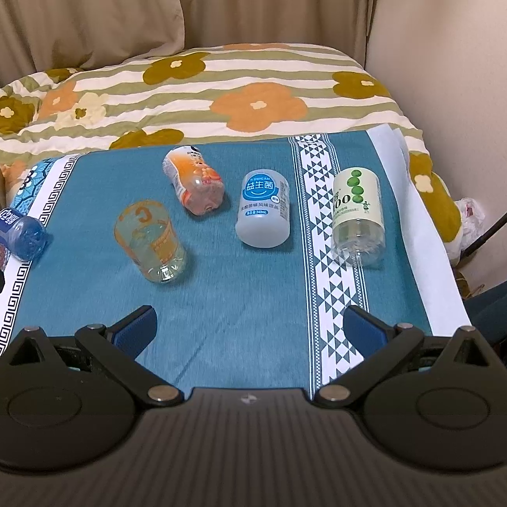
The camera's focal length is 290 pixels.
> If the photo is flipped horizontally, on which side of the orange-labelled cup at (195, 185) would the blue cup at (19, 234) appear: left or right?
right
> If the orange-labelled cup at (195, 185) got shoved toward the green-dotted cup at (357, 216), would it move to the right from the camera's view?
yes
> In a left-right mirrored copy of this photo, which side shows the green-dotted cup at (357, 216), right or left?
left
